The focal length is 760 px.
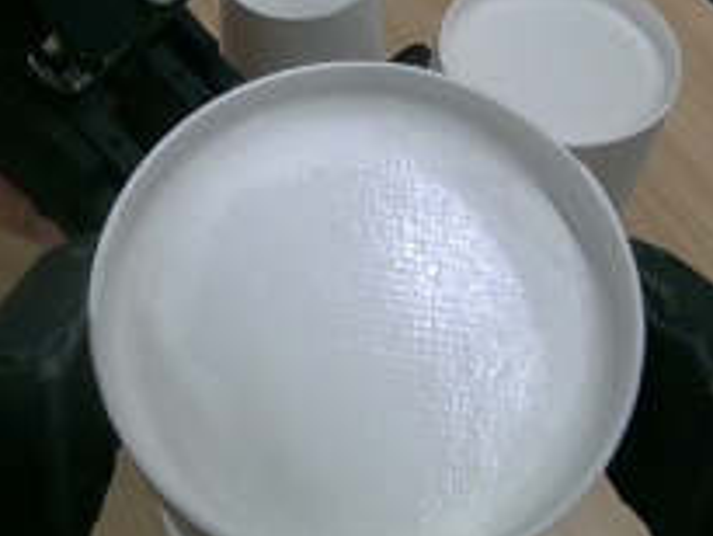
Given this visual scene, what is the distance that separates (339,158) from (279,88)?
0.036 ft

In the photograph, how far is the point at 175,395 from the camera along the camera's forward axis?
78mm

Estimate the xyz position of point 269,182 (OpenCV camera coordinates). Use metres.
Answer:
(-0.010, -0.010, 0.088)

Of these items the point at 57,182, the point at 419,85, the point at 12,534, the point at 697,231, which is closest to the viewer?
the point at 12,534

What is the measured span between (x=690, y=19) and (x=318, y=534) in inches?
17.88

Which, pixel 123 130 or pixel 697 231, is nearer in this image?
pixel 123 130

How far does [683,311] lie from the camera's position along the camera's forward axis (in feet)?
0.275

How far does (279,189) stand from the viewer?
8.8 cm

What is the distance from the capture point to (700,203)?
0.387m

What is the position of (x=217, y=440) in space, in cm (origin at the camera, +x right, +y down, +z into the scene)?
(-1.4, 1.7, 7.6)

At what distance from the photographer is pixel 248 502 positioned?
7.4 cm

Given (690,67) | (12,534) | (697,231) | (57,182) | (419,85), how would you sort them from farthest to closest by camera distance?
(690,67) → (697,231) → (57,182) → (419,85) → (12,534)

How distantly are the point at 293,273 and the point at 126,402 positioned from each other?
0.023 metres

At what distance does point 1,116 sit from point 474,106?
140 millimetres

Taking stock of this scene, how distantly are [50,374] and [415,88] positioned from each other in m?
0.053

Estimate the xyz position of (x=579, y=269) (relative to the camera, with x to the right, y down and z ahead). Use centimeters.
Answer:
(2.5, 0.0, 8.7)

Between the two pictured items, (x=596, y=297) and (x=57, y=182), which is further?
(x=57, y=182)

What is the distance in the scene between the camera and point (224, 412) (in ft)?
0.255

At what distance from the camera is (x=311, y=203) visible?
0.288 feet

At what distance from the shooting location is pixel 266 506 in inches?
2.92

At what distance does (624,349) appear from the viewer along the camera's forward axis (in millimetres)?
81

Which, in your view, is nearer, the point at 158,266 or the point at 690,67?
the point at 158,266

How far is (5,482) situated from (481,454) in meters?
0.047
